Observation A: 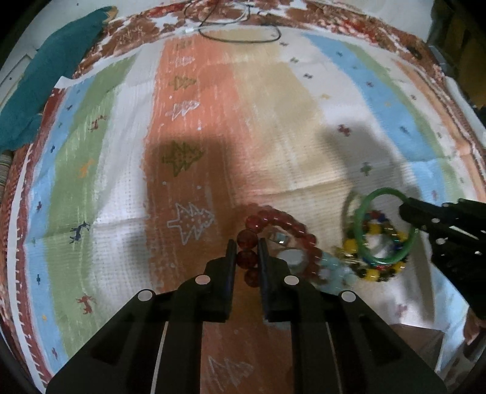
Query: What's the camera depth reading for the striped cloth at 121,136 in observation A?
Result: 0.182 m
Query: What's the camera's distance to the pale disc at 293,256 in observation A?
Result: 0.141 m
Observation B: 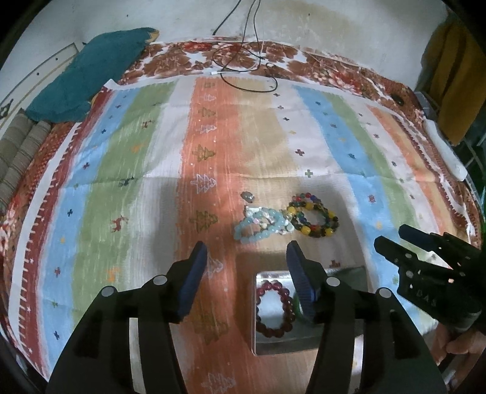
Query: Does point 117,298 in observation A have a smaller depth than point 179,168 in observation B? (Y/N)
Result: Y
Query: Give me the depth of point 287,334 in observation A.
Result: 0.123 m
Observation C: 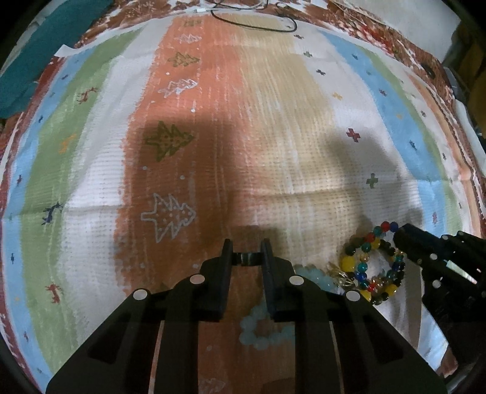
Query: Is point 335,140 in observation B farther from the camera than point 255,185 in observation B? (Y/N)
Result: Y
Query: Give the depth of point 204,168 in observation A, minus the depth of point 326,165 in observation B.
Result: -0.179 m
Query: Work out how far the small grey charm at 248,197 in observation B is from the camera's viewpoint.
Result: 0.294 m
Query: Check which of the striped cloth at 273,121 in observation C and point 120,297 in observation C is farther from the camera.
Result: The striped cloth at 273,121 in observation C
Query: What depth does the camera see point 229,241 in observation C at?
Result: 0.118 m
